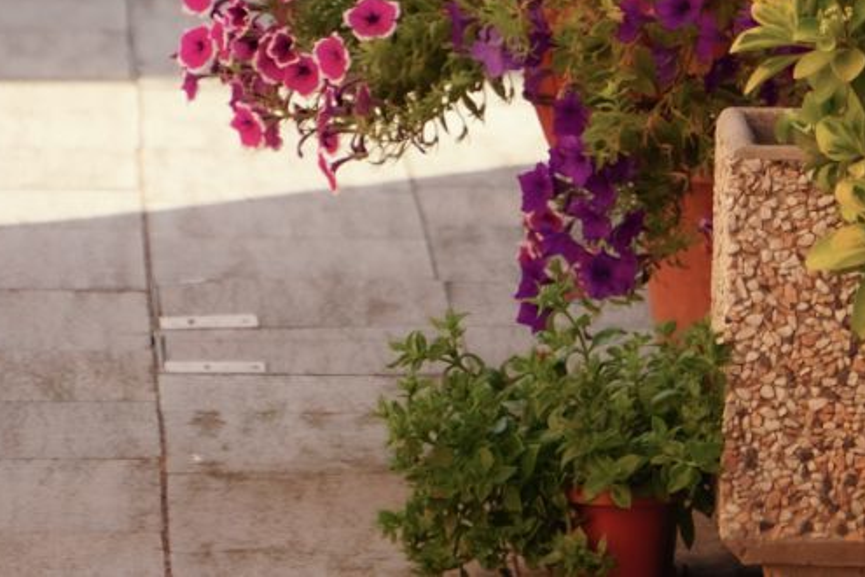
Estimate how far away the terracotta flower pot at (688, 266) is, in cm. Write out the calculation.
Edge pixels: (693, 181), (688, 326)
Real size ≈ 20.1 cm
Apparent size = √((693 − 688)² + (326 − 181)²) = 145 px
Focal length ≈ 6620 px
Depth = focal length × real size / apparent size = 6620 × 20.1 / 145 = 917.7 cm
